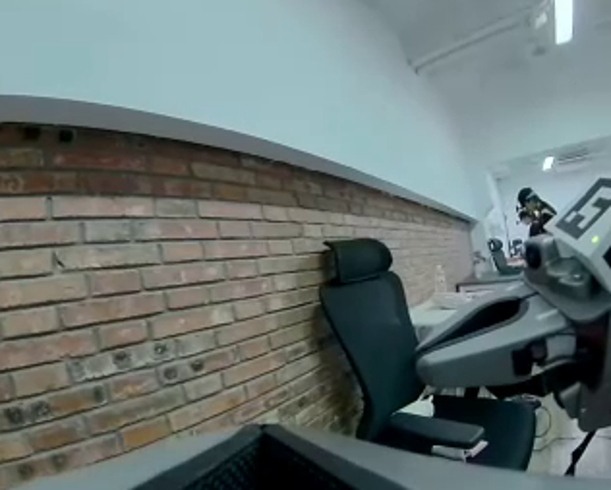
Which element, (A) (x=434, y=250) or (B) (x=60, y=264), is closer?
(B) (x=60, y=264)

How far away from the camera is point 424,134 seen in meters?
2.187

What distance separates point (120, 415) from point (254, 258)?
0.563 metres

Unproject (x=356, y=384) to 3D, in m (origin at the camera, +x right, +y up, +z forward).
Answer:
(0.234, -0.588, 1.168)

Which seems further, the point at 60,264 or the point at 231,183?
the point at 231,183

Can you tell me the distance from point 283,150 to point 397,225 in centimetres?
107.9

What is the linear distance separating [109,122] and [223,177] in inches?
14.22

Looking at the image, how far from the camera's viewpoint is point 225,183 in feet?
2.774

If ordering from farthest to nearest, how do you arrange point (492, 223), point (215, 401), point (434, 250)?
point (492, 223), point (434, 250), point (215, 401)

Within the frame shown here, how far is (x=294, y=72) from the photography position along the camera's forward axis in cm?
100.2

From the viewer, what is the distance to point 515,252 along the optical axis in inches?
158.57

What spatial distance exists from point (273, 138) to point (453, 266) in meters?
2.466

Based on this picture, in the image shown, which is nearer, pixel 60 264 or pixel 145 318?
pixel 60 264

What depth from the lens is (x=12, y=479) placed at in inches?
10.73

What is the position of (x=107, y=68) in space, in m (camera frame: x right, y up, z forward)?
(-0.389, 0.384, 0.485)

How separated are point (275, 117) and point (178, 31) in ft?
1.178

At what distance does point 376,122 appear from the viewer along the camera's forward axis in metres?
1.473

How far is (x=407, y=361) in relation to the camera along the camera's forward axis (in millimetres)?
1078

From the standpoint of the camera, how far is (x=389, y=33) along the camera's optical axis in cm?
229.2

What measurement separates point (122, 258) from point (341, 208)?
0.942m

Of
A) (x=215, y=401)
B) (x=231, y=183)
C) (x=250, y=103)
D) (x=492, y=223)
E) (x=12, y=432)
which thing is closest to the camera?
(x=12, y=432)

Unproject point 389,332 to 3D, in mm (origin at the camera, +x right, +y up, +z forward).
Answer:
(325, -322, 1073)

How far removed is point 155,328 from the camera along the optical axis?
597 millimetres
